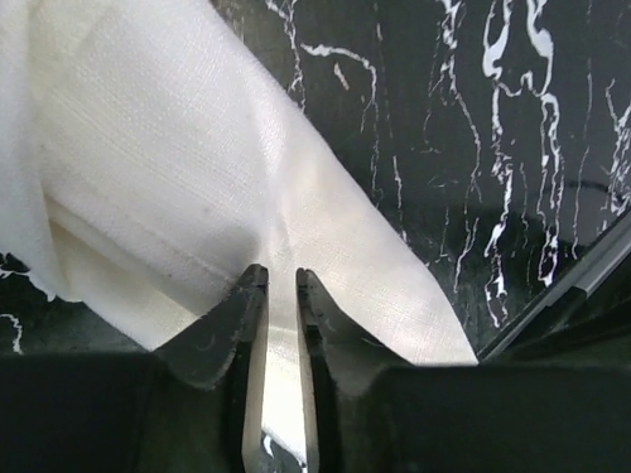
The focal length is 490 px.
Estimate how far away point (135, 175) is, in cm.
11.9
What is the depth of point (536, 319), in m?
0.352
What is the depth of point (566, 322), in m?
0.383
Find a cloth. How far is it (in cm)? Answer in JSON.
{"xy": [77, 104], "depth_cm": 10.7}
